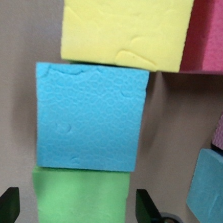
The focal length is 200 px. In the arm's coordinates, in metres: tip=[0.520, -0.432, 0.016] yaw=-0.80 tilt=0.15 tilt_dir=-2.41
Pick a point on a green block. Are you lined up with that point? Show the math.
Green block: at (79, 209)
Spot straight below the gripper: (78, 199)
Gap right in the picture ≈ 0.003 m
Gap up in the picture ≈ 0.016 m, ignoring height (the point only appears below the landing spot because of the viewpoint)
Picture right, in the arm's axes = (cos(yaw), sin(yaw)) = (cos(-0.80), sin(-0.80)) = (0.697, -0.717)
Picture up, in the arm's axes = (-sin(yaw), cos(yaw)) = (0.717, 0.697)
Move = gap right × picture right + gap up × picture up = 0.003 × (0.697, -0.717) + 0.016 × (0.717, 0.697) = (0.014, 0.009) m
Goal = tip + move = (0.520, -0.432) + (0.014, 0.009) = (0.534, -0.423) m
Distance to move = √(0.014² + 0.009²) = 0.017 m
Lined up (within 0.02 m)? 0.017 < 0.02, so yes
